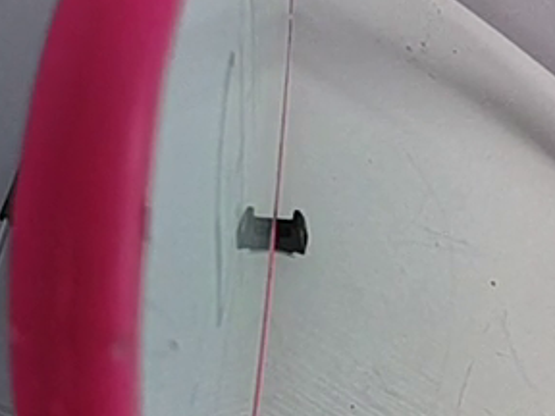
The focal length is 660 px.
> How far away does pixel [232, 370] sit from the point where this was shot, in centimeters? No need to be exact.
approx. 35 centimeters
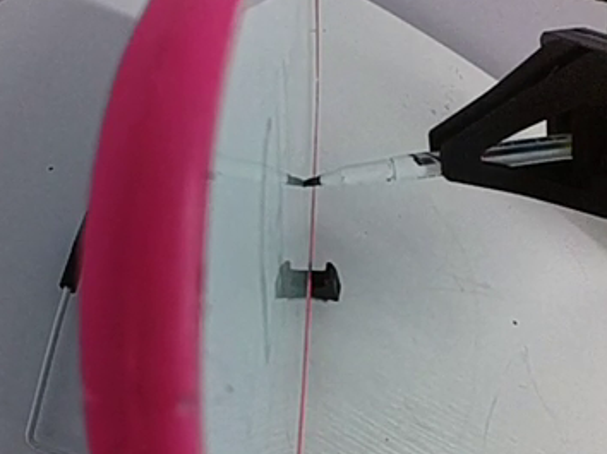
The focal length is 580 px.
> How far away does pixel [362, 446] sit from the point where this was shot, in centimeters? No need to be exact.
approx. 34 centimeters
